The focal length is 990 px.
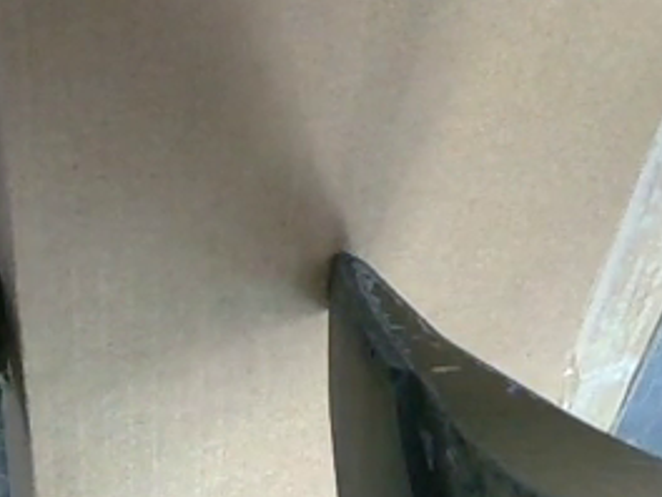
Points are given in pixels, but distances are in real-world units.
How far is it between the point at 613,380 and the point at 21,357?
0.139 metres

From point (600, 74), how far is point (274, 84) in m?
0.056

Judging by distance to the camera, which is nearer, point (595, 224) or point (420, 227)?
point (420, 227)

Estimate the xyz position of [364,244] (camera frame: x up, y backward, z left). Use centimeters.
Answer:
(0.1, -14.7, -0.5)

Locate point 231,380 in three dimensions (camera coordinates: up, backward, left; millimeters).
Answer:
(-20, -151, 15)

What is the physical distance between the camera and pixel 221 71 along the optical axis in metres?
0.112

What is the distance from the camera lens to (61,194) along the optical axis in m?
0.112

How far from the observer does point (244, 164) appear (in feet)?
0.407

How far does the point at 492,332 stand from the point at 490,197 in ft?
0.114

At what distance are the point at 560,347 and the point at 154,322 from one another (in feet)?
0.305

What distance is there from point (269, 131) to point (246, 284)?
0.026 meters

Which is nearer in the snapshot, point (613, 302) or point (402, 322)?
point (402, 322)

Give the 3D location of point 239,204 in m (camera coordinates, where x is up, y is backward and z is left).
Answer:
(0.006, -0.128, 0.012)

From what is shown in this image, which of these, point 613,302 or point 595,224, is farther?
point 613,302

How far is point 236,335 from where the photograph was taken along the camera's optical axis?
14.5cm

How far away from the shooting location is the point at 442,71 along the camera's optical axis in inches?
5.19

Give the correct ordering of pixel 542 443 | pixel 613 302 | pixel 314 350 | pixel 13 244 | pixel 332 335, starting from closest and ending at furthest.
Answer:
pixel 542 443 → pixel 13 244 → pixel 332 335 → pixel 314 350 → pixel 613 302

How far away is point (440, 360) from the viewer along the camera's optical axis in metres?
0.109

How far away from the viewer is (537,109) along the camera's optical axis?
0.485 feet

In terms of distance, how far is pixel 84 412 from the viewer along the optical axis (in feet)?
0.455

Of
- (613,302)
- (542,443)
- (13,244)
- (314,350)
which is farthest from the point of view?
(613,302)

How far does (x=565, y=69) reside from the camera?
14.5 centimetres

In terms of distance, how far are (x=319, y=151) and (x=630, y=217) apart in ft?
0.243
